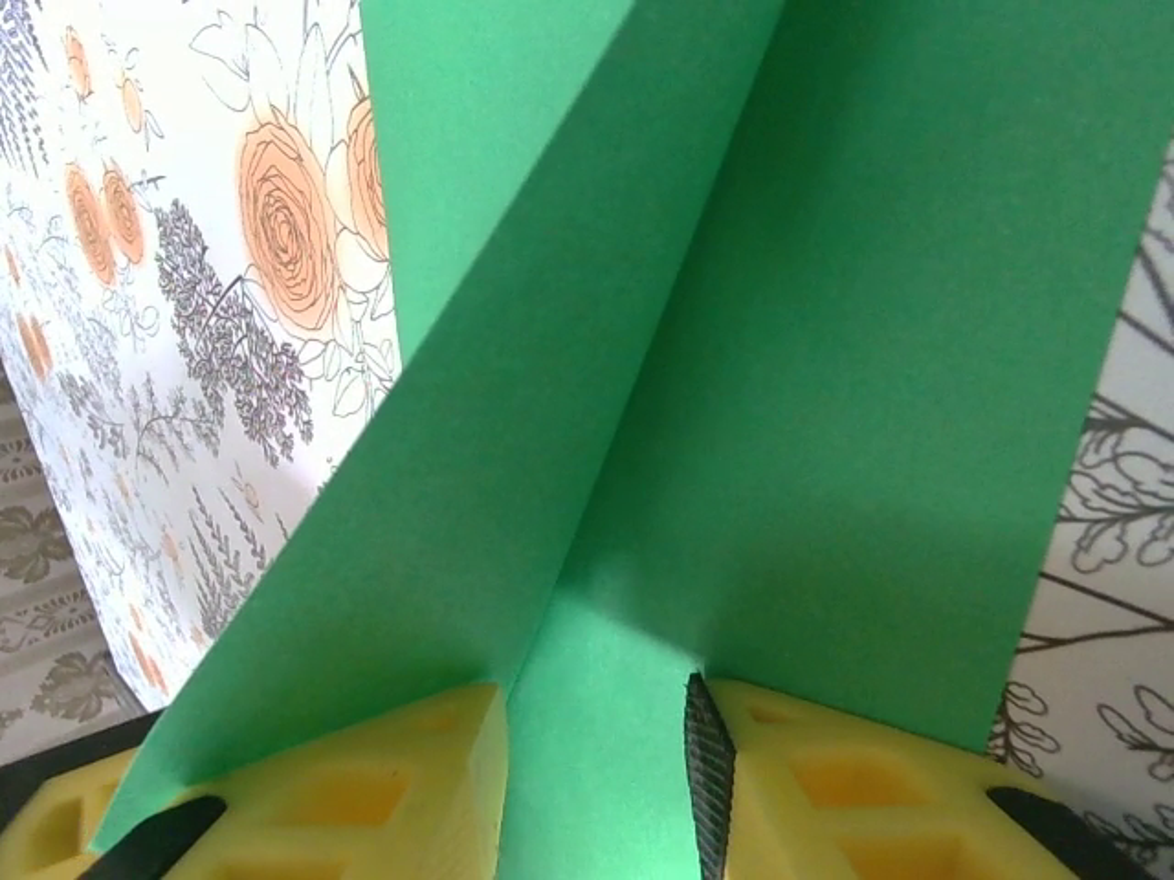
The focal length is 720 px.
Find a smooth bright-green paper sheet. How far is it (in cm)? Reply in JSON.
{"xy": [826, 499], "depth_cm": 7.3}
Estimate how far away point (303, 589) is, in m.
0.064
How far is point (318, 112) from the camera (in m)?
0.116
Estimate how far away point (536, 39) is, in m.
0.080
